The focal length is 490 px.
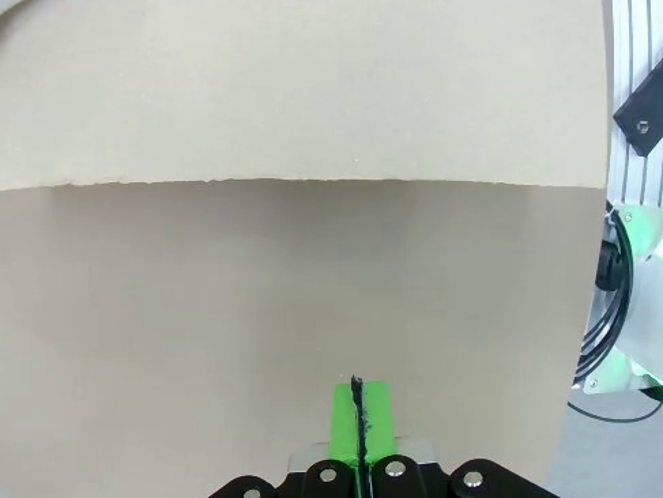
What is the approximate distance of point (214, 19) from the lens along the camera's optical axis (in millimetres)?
196

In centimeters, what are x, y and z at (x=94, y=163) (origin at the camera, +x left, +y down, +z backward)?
(10.6, -3.9, -20.2)

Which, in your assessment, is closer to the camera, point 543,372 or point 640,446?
point 543,372

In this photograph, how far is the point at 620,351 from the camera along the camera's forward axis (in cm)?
52.4

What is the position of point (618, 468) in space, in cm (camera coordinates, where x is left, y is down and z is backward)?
(-76.5, 56.7, -105.2)

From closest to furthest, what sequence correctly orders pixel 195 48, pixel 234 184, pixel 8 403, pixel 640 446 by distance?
pixel 195 48 → pixel 234 184 → pixel 8 403 → pixel 640 446

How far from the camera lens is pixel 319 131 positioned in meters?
0.205

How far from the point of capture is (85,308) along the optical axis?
358 millimetres

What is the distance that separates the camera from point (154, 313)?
0.361m

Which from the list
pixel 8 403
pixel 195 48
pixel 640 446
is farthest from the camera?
pixel 640 446

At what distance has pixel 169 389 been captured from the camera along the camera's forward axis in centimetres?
37.8

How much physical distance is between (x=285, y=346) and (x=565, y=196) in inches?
9.66

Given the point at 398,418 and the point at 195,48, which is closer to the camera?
the point at 195,48

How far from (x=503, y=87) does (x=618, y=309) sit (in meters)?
0.393

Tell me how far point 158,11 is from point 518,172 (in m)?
0.177

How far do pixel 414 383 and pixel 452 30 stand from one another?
27.4cm

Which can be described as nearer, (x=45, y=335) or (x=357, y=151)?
(x=357, y=151)

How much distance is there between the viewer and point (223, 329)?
0.366m

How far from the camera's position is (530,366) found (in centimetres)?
38.4

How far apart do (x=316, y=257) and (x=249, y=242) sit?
0.049 m

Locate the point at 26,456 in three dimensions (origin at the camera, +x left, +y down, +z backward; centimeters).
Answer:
(30.5, 20.6, -39.6)

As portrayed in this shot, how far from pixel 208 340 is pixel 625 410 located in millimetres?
602

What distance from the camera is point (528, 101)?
0.207 meters
